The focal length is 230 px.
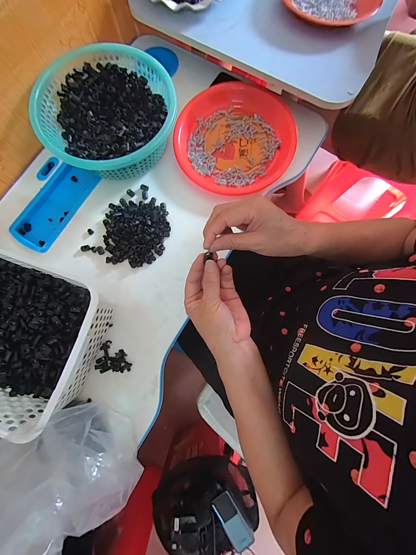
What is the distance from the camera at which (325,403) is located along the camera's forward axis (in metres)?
0.21

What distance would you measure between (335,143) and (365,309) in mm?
634

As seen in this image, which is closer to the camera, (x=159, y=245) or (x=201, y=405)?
(x=159, y=245)

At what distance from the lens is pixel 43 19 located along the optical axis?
396 mm

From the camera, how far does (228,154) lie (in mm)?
465

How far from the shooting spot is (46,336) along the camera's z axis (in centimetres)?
34.9

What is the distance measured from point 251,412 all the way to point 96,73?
0.64 metres

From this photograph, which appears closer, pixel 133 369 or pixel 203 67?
pixel 133 369

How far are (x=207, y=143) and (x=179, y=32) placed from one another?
8.43 inches

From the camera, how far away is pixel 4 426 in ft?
0.97

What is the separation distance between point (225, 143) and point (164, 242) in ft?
0.78

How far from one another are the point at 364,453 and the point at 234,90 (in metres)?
0.58

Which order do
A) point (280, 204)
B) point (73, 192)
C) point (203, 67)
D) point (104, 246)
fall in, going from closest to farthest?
point (104, 246) → point (73, 192) → point (203, 67) → point (280, 204)

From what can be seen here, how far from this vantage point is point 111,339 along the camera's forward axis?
410mm

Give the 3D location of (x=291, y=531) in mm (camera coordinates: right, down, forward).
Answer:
(91, 278, 256)

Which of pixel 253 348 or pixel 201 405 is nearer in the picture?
pixel 253 348

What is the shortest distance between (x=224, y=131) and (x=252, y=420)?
19.98 inches

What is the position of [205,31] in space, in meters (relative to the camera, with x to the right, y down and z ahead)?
(-0.005, -0.474, 0.450)

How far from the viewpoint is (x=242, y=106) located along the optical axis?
0.47 metres

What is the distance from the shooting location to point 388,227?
0.33 metres

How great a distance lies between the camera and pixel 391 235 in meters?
0.32

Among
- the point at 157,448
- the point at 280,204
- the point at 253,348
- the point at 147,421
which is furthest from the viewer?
the point at 280,204

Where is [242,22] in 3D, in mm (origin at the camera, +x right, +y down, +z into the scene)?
(65, -488, 448)
